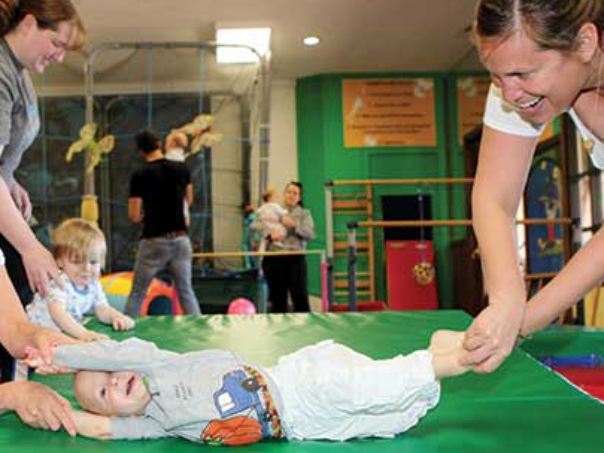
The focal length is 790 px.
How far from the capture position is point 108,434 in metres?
1.48

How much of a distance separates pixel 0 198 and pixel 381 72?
740 centimetres

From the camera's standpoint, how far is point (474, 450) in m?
1.38

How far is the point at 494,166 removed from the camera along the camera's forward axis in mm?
1638

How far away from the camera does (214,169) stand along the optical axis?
7993mm

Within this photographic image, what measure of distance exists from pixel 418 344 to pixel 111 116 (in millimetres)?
6600

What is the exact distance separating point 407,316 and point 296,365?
4.49 ft

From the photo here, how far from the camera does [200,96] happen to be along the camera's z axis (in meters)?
8.08

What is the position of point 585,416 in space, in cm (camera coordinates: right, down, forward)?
(56, 37, 158)

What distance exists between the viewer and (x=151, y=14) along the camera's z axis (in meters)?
6.94

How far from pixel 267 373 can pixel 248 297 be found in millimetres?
5488

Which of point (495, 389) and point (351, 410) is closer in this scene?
point (351, 410)

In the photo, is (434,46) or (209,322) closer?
(209,322)

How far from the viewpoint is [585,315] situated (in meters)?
5.81

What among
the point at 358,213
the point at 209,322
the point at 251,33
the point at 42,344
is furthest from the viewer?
the point at 358,213

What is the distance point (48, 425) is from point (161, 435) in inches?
8.7

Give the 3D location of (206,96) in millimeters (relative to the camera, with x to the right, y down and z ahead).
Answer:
(-977, -1332, 8107)

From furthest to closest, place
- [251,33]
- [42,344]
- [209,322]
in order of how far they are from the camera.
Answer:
1. [251,33]
2. [209,322]
3. [42,344]

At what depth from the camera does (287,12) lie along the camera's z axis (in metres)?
6.95

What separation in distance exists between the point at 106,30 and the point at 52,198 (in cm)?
186

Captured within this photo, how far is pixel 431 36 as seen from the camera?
7869mm

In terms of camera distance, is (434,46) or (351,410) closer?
(351,410)

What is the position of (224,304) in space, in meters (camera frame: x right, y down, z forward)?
(-0.69, 0.69, 6.97)
